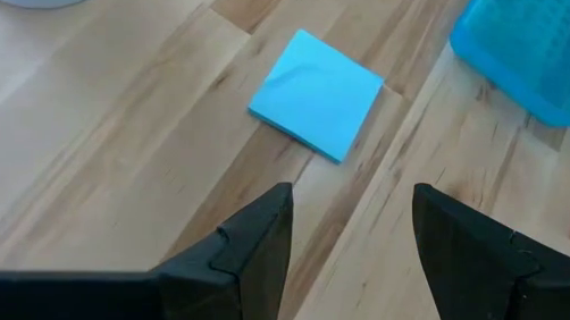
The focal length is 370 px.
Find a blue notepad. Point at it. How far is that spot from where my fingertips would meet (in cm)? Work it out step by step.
Where the fingertips would meet: pixel (360, 203), depth ~ 11.0 cm
Blue notepad: pixel (315, 99), depth ~ 26.8 cm
Forward = object depth - fingertip depth = 26.8 - 11.0 = 15.8 cm
Right of the fingertips ~ -1.8 cm
Down from the fingertips ~ -4.8 cm
Straight-line distance = sqrt(forward**2 + right**2 + down**2) = sqrt(15.8**2 + (-1.8)**2 + (-4.8)**2) = 16.6 cm
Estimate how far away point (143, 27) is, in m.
0.260
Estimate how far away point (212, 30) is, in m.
0.273
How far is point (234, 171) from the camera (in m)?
0.249
